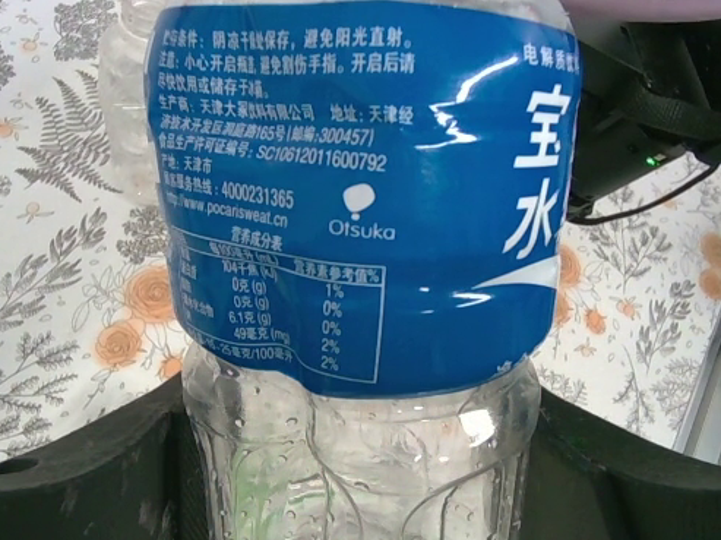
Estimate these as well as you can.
Prompt: I'm curious how wide the blue label is. Report lengths in cm. Digits only.
Response: 5.6

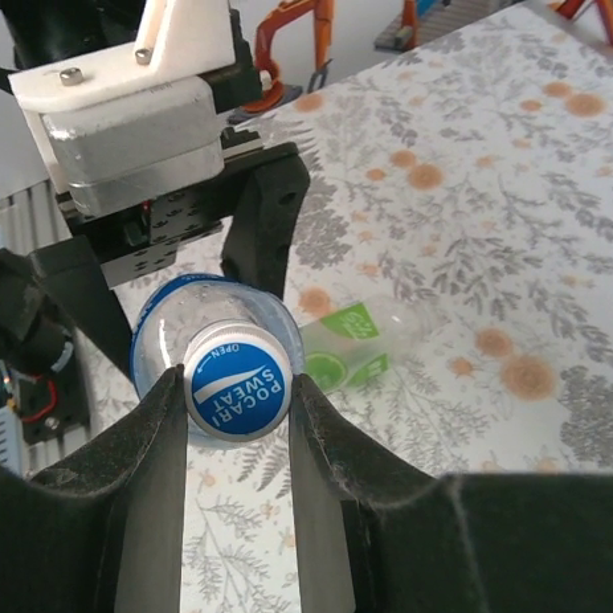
Prompt: I'm curious how wide the cap at pixel [237, 370] is. Report lengths in cm. Digits only.
Response: 2.8

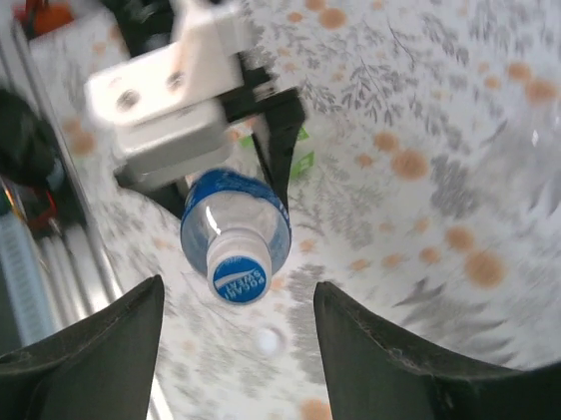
Prompt: I'm curious how wide the white cap at pixel [238, 256] is. Report lengths in cm. Digits only.
Response: 2.9

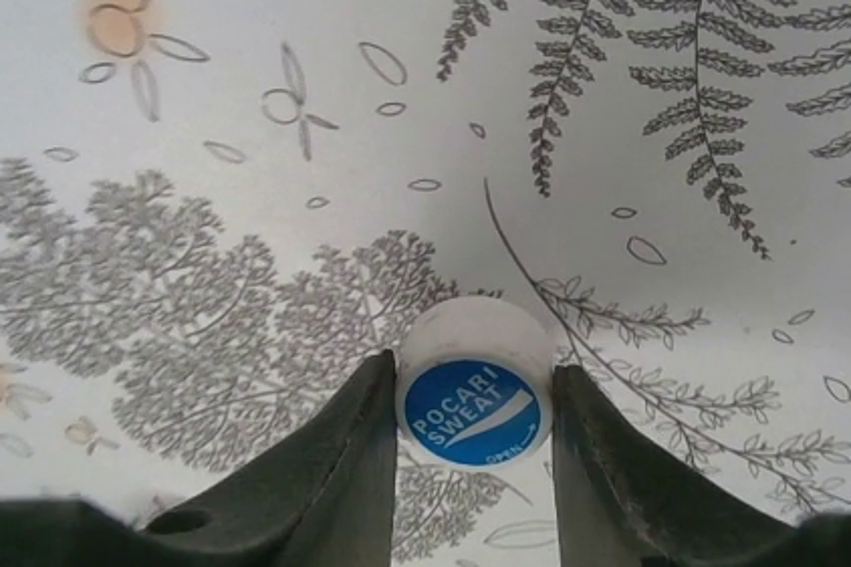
Prompt: I'm curious how wide the white bottle cap at pixel [472, 398] is. Report lengths in cm. Digits only.
Response: 2.6

